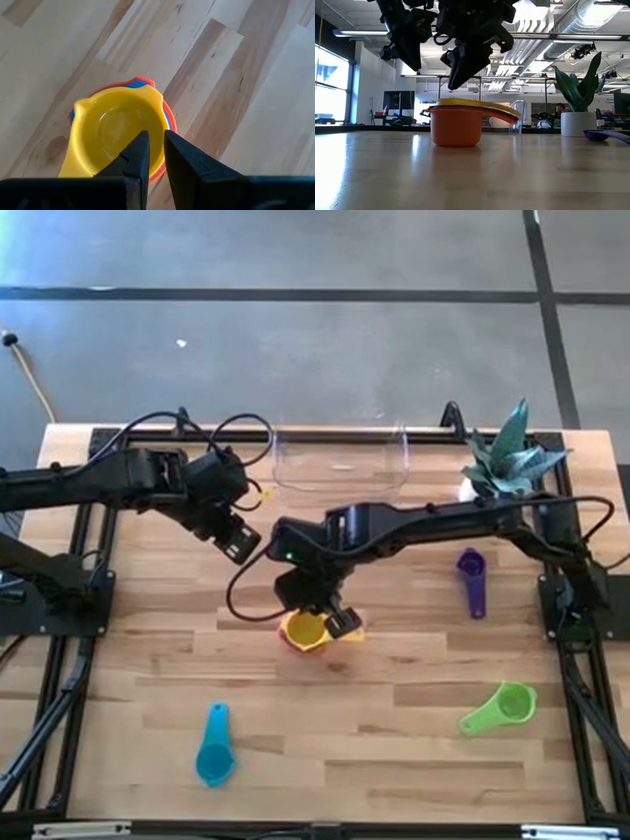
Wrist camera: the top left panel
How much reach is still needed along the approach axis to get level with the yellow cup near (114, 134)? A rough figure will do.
about 6 centimetres
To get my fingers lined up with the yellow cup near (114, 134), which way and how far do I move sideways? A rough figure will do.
left 3 centimetres
